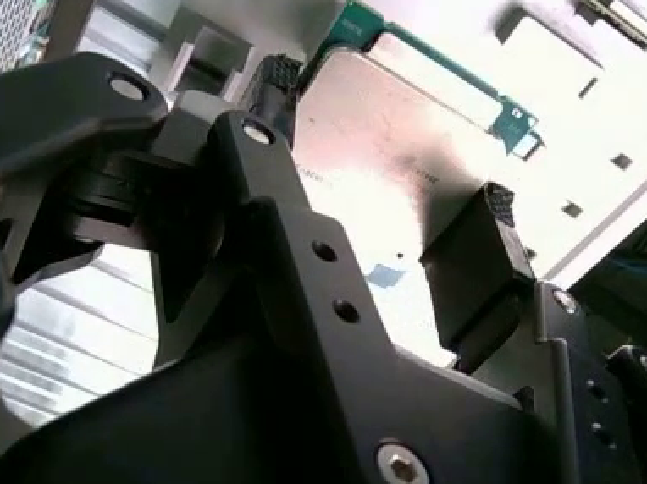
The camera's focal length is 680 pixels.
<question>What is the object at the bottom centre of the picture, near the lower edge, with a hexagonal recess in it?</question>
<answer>It is a silver metal screw or bolt set into the gripper.</answer>
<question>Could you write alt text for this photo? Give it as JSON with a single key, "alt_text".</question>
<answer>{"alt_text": "Close-up from above of a robotic gripper with its fingers on either side of a flat, pale metal-covered part with a green circuit board edge."}</answer>
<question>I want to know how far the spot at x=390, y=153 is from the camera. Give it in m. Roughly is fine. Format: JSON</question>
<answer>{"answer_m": 0.15}</answer>
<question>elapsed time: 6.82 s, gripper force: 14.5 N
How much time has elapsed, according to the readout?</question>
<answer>6.82 s</answer>
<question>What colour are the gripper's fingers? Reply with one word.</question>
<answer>Black</answer>
